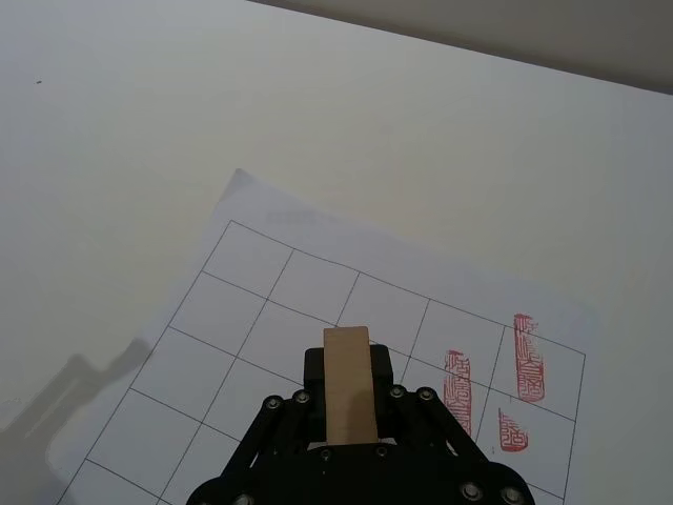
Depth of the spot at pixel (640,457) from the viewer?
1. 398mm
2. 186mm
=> 2
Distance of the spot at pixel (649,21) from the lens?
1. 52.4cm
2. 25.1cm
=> 2
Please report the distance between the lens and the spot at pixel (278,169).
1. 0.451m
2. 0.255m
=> 2
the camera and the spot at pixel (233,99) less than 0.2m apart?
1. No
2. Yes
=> 1
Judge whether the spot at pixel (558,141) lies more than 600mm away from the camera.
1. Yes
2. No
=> 2
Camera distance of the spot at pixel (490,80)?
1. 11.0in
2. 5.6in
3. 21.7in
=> 1
